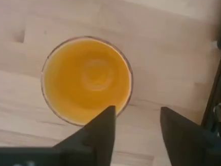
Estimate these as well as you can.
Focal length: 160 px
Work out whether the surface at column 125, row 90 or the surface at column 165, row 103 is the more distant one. the surface at column 165, row 103
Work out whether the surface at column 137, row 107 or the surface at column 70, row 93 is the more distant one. the surface at column 137, row 107
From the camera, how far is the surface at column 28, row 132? about 26.9cm
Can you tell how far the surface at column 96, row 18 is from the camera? about 24.8cm
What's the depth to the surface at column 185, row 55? about 25.5cm
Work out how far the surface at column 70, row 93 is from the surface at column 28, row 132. about 14.2cm
